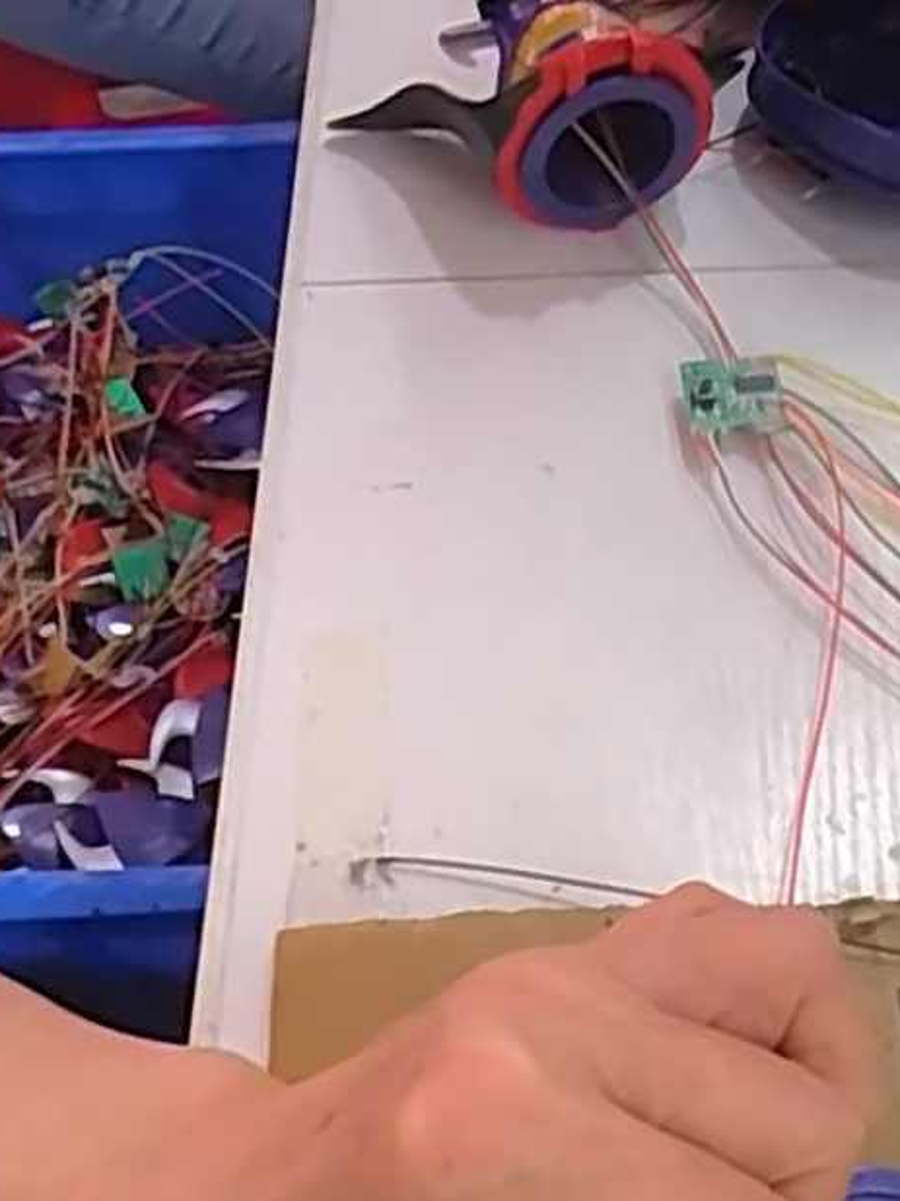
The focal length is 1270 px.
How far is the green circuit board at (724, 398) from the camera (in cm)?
33.0
